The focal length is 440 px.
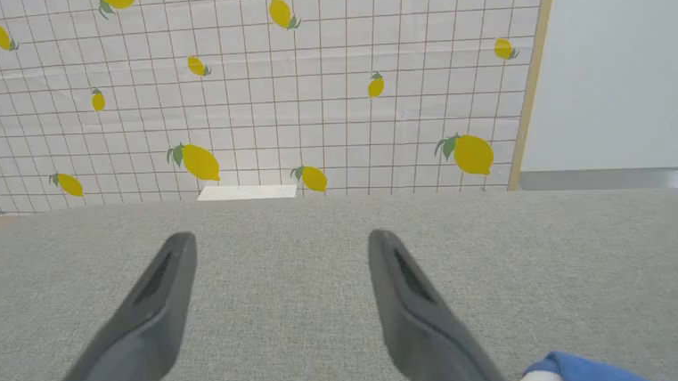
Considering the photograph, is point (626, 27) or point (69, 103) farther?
point (626, 27)

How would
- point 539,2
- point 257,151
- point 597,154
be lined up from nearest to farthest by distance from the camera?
point 539,2 < point 257,151 < point 597,154

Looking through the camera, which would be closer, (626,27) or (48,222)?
(48,222)

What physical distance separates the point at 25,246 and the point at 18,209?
2.648ft

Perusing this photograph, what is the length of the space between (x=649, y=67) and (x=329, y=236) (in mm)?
1071

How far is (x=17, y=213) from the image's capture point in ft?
3.369

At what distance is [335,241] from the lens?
383 millimetres

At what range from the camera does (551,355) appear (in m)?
0.251

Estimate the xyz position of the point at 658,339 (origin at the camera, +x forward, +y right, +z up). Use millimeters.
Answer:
(279, 186, -88)

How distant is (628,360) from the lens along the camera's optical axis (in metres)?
0.264

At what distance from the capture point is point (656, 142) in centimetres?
120.8

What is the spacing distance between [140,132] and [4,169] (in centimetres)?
39.5

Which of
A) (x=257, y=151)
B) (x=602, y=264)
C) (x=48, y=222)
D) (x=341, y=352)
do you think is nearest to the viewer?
(x=341, y=352)

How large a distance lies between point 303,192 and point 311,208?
0.585 metres

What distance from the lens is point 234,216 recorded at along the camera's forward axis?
0.437 m

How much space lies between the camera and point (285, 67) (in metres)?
0.899

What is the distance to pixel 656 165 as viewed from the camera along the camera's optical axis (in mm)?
1236

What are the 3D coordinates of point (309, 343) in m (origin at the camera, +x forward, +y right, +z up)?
(0.271, -0.019, -0.096)

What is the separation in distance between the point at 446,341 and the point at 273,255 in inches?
11.18

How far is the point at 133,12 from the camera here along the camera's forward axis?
833 millimetres

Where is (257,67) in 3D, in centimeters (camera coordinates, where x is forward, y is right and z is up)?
(89.6, -17.0, 25.3)

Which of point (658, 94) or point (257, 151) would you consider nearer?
point (257, 151)

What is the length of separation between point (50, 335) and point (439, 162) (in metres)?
0.854
